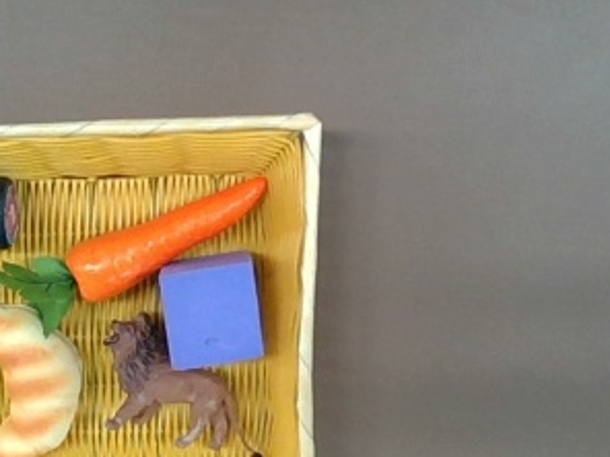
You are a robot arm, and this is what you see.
Suppose the picture is rotated 270 degrees clockwise. Is the purple block @ (209,293) then in the bottom or top half?
A. bottom B. top
A
After the wrist spins the camera 180 degrees about its viewing axis, where does the purple block @ (209,293) appear, right or left?
A. left B. right
B
